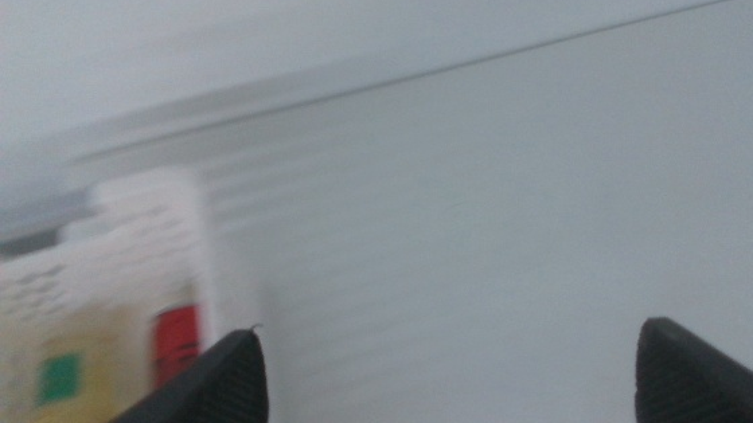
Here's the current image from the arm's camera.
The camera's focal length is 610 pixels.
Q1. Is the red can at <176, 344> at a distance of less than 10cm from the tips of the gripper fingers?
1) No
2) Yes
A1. 1) No

